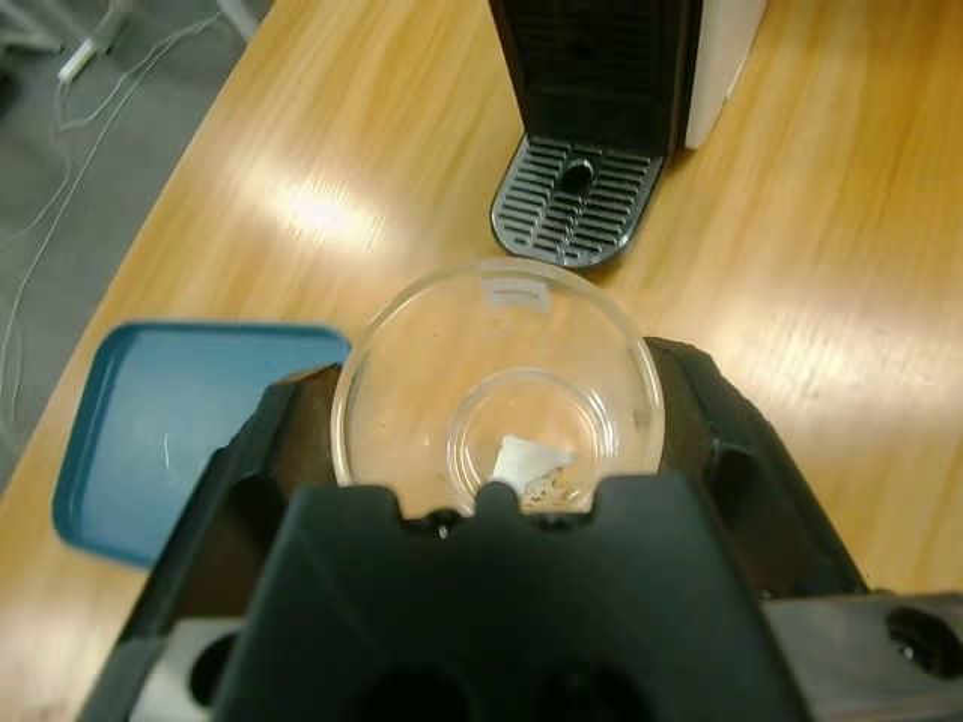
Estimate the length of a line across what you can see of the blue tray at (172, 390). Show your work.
Actual span ≈ 20.4 cm
Opposite edges: (56, 528), (247, 325)
Span in the image = √((247 − 56)² + (528 − 325)²) = 279 px
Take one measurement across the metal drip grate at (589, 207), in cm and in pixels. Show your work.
Actual span ≈ 8.0 cm
Opposite edges: (500, 191), (639, 217)
Span in the image = √((639 − 500)² + (217 − 191)²) = 141 px
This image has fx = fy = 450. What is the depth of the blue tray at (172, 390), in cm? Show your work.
Depth = focal length × actual span ÷ span in the image = 450 × 20.4 ÷ 279 = 32.9 cm
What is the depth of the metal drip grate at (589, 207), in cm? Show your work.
Depth = focal length × actual span ÷ span in the image = 450 × 8.0 ÷ 141 = 25.5 cm
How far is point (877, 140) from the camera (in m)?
0.231
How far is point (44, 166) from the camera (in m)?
1.897
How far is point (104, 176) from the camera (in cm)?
173.6
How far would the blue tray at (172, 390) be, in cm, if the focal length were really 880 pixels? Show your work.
Depth = focal length × actual span ÷ span in the image = 880 × 20.4 ÷ 279 = 64.3 cm
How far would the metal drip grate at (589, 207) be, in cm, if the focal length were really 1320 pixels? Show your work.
Depth = focal length × actual span ÷ span in the image = 1320 × 8.0 ÷ 141 = 74.9 cm
